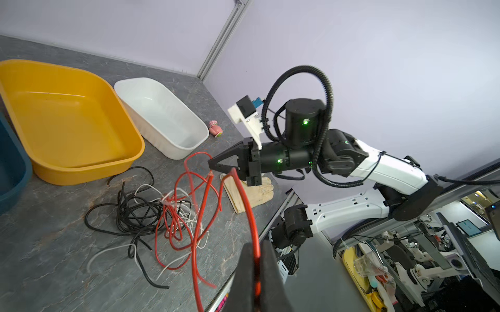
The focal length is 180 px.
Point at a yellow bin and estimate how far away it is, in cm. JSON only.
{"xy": [80, 138], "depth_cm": 36.5}
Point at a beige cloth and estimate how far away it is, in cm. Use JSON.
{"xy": [259, 193], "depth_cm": 64.8}
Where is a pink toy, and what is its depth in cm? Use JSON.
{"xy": [216, 130], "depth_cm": 66.8}
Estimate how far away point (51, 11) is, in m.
0.441
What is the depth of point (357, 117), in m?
0.668
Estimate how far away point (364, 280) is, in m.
0.747
